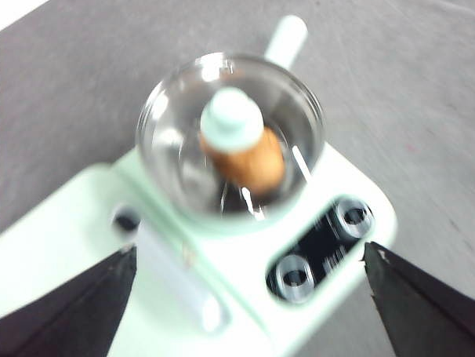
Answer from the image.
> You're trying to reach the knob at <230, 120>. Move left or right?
Left.
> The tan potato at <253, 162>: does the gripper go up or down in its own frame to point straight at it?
Down.
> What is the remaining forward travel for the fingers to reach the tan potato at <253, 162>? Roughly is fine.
About 18 cm.
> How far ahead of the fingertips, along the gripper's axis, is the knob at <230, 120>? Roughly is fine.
About 16 cm.
